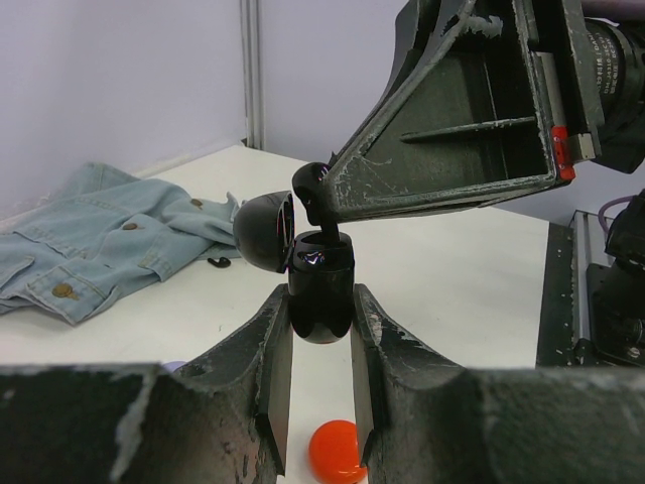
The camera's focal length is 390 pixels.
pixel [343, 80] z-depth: 823 millimeters
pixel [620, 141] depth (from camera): 189 millimeters
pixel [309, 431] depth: 323 millimeters
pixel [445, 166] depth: 136 millimeters
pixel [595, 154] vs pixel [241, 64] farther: pixel [241, 64]
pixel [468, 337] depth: 429 millimeters
